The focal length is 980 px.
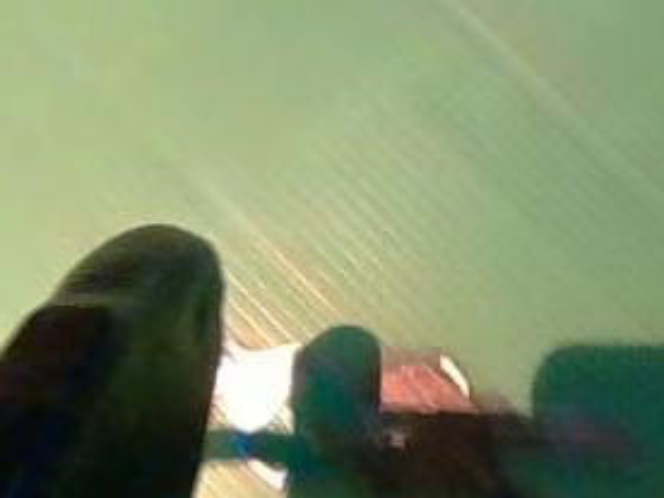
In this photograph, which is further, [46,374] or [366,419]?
[366,419]

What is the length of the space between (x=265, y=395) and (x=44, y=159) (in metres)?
0.055

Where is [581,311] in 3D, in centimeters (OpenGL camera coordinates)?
(4.2, -1.1, -16.1)

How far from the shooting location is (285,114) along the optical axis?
6.69 inches

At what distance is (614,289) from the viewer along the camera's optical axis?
162 millimetres

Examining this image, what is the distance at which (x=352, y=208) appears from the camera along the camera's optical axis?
166 mm

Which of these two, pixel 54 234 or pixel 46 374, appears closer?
pixel 46 374

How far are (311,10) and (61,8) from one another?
1.72 inches

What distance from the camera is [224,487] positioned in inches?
6.08

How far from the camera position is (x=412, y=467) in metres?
0.154

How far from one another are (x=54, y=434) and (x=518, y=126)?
118 mm

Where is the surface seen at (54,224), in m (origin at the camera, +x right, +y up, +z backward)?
(-0.045, 0.004, -0.166)

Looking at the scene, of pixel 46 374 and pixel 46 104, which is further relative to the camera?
pixel 46 104

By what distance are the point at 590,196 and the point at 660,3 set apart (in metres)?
0.042

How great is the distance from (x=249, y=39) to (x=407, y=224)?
0.144 feet

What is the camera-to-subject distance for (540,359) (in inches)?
6.25

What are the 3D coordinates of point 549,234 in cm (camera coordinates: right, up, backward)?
(3.8, 0.2, -16.4)

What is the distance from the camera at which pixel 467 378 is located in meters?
0.158

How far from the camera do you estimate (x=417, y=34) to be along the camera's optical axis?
17.3 centimetres

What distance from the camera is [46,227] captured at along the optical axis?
0.543ft

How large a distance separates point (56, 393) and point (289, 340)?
0.090 m
